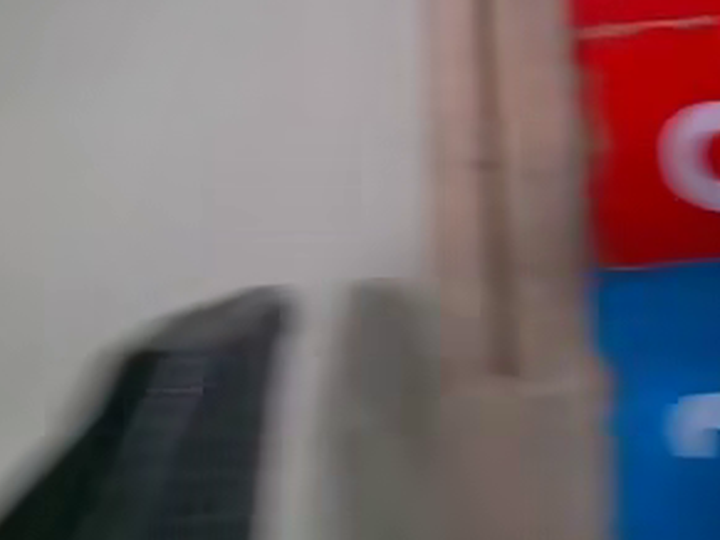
- What's the camera-distance offset of the wooden tray at (483, 112) beyond point (624, 308)?
- 2.3 centimetres
- What's the camera-distance offset of point (461, 70) beyond point (681, 209)?
- 2.2 centimetres
- What's the camera-distance offset of point (317, 149) beyond point (535, 469)?
- 2.2 centimetres
- Point (404, 365) — depth?
- 11.2 centimetres
- Calculate the distance from the wooden tray at (483, 112) to point (681, 209).
- 3.0 centimetres
- How far is point (491, 100) from me, looking through this camera?
- 11.9 centimetres
